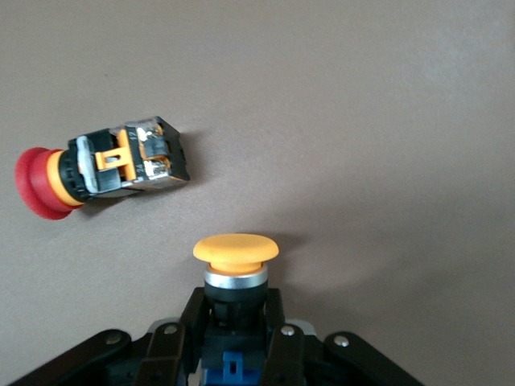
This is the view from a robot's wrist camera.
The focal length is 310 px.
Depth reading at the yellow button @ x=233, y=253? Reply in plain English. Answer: I'd estimate 13.6 centimeters.
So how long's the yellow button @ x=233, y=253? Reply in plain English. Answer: I'd put the yellow button @ x=233, y=253 at 3.7 centimeters.
